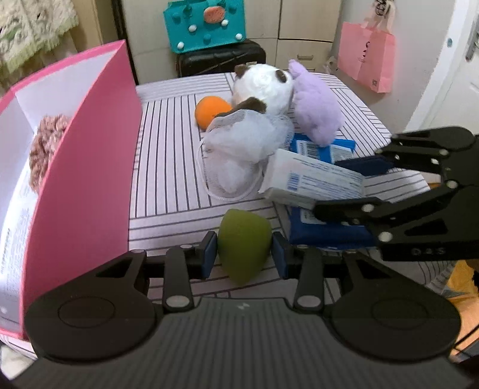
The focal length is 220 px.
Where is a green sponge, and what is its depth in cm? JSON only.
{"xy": [245, 232], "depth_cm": 14.8}
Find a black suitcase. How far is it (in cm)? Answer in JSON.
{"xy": [215, 59], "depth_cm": 73.6}
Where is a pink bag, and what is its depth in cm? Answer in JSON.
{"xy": [366, 49], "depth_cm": 69.8}
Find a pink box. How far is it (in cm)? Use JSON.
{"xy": [75, 227], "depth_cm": 9.3}
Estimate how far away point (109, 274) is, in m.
0.073
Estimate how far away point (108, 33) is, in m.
0.775
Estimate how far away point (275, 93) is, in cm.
22.0
